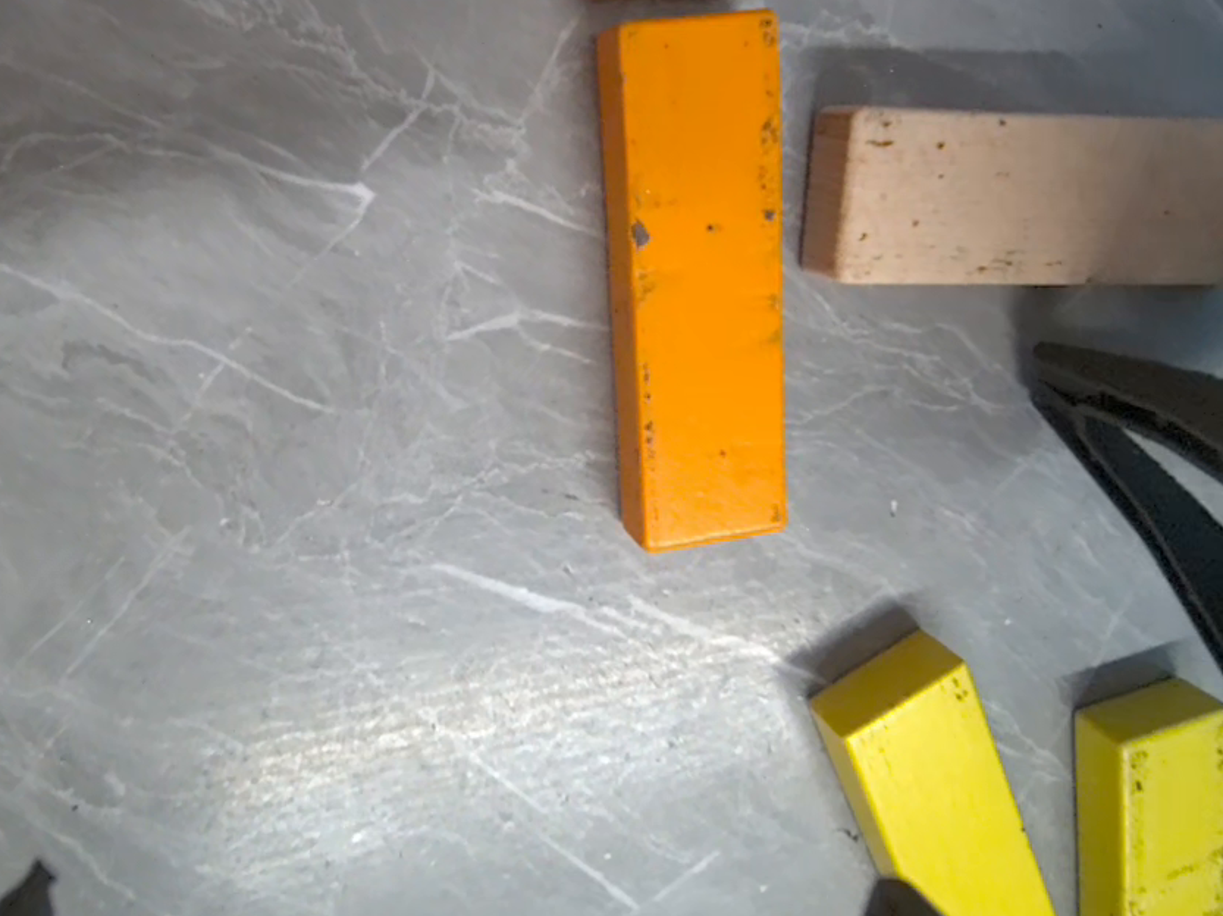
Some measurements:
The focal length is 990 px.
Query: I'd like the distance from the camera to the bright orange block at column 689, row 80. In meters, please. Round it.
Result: About 0.16 meters
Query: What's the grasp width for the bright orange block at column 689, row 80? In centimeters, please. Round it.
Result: About 3 centimeters
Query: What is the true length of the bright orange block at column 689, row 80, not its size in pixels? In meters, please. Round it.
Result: About 0.09 meters
